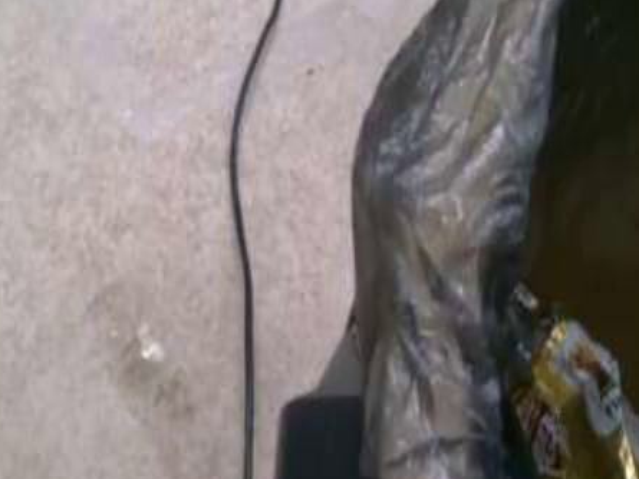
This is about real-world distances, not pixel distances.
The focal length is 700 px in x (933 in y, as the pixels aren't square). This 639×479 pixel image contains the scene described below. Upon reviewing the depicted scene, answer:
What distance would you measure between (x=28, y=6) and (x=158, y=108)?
0.190m

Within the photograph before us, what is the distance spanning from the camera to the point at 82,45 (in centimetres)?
69.2

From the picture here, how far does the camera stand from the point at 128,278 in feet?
1.769

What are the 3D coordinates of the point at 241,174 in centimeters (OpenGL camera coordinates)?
(-6.6, 4.0, -60.1)

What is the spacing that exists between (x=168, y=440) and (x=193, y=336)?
0.068 metres

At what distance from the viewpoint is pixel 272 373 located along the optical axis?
49.8cm

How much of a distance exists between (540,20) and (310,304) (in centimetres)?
42.0

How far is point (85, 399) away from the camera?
483mm

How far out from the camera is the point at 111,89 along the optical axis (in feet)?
2.156

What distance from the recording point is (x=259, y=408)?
482 mm

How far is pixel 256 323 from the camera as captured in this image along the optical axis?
521 millimetres

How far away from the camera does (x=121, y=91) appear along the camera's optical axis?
2.149ft

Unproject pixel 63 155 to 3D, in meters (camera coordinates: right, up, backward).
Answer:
(-0.220, 0.053, -0.611)

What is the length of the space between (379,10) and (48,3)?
1.093ft

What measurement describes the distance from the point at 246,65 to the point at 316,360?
26.3 centimetres

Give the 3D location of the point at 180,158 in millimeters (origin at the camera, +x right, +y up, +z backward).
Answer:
(-119, 51, -610)

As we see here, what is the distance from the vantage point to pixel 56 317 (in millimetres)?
520

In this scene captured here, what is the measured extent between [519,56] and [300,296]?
0.424m
